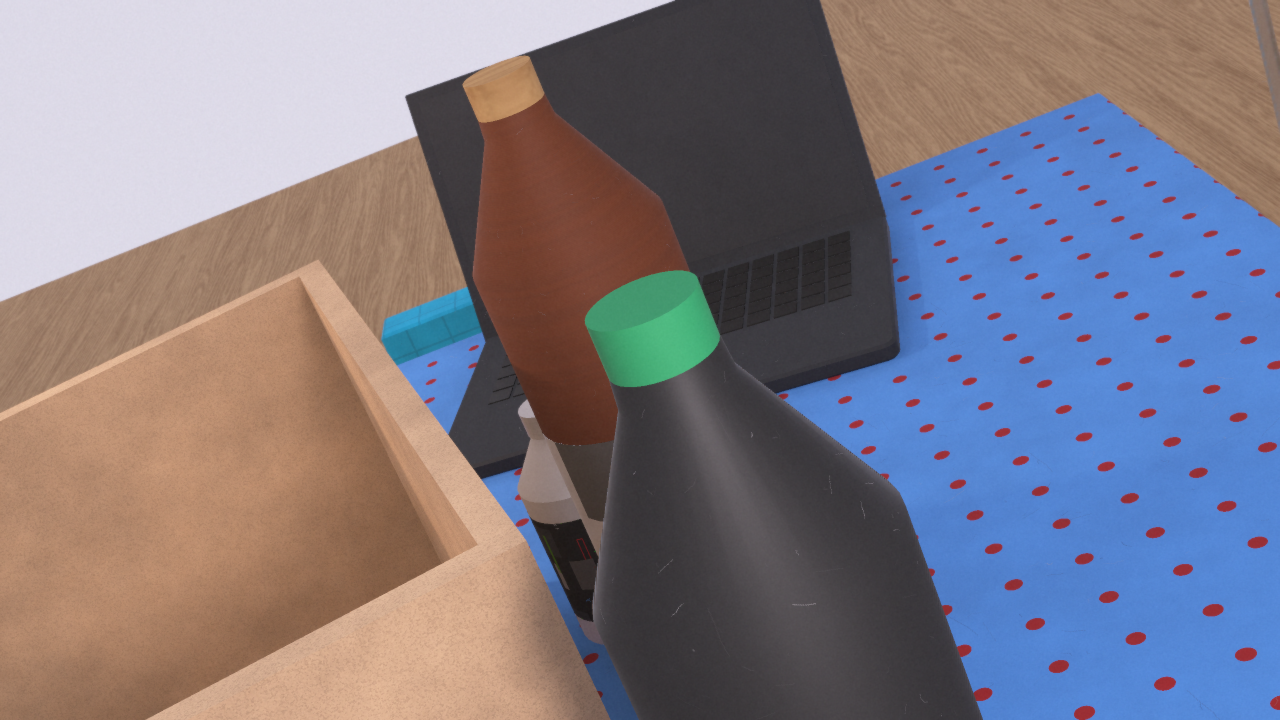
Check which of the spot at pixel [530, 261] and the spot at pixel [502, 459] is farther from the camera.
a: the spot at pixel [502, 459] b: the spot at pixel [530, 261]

a

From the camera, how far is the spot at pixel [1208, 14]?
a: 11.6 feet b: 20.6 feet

a

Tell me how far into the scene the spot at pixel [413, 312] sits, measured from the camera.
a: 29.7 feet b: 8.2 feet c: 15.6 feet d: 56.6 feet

b

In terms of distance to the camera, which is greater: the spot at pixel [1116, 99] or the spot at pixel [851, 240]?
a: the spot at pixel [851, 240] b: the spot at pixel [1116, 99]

b

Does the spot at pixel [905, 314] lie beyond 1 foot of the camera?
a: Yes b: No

a

